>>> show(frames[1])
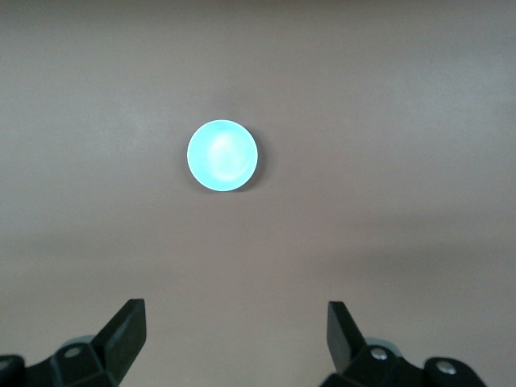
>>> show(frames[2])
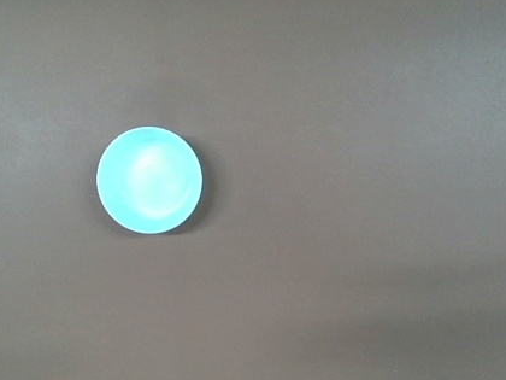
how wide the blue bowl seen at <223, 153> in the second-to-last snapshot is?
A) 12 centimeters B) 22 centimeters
A
